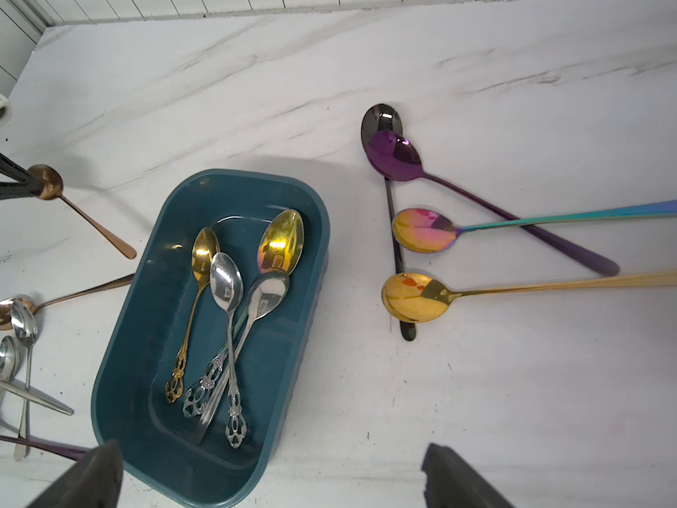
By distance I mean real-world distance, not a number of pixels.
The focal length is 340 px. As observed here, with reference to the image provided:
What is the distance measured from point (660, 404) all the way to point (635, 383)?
0.61 inches

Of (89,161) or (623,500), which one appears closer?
(623,500)

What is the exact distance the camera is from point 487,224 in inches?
12.50

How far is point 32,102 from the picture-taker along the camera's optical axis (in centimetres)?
50.0

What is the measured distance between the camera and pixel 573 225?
0.31m

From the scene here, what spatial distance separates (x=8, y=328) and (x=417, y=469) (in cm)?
47.0

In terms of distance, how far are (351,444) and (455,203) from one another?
0.693 feet

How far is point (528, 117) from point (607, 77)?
0.216 ft

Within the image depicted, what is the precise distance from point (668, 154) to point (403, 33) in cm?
24.9

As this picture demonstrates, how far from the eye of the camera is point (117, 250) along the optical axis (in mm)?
371

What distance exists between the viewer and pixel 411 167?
0.34 metres

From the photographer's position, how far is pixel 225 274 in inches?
12.32

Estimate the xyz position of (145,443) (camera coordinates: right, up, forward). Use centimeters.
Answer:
(-16.5, -15.2, 26.0)

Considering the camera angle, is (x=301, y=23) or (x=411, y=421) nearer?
(x=411, y=421)

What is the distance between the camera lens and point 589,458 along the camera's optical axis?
10.12 inches

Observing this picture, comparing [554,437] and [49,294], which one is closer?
[554,437]

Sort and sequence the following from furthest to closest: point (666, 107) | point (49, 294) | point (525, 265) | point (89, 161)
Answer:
1. point (89, 161)
2. point (49, 294)
3. point (666, 107)
4. point (525, 265)

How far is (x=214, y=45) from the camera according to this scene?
1.497ft

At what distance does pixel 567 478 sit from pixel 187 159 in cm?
44.1

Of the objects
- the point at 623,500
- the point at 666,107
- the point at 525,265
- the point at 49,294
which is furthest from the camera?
the point at 49,294

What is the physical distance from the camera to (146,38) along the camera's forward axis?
1.613ft

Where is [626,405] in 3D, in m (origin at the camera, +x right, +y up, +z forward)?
(0.185, -0.095, 0.265)

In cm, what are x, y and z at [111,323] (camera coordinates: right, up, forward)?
(-25.6, -7.3, 34.1)
